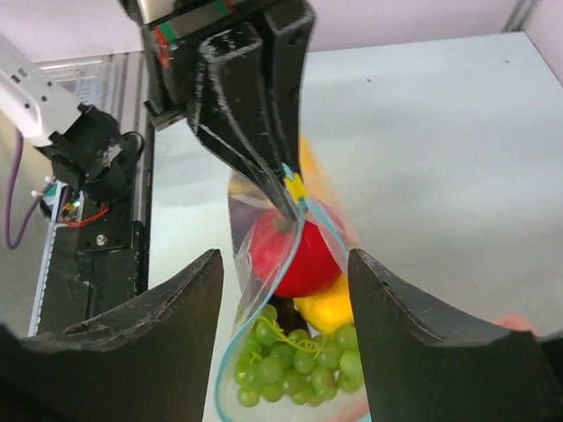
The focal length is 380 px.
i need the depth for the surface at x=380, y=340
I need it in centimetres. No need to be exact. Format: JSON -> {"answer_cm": 10}
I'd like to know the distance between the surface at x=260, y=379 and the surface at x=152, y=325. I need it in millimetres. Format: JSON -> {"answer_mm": 231}
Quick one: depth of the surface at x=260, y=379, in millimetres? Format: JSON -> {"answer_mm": 282}
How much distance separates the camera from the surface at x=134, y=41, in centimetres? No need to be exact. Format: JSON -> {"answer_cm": 71}
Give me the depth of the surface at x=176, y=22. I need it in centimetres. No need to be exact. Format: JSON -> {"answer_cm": 14}
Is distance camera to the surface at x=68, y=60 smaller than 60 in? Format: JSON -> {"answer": true}
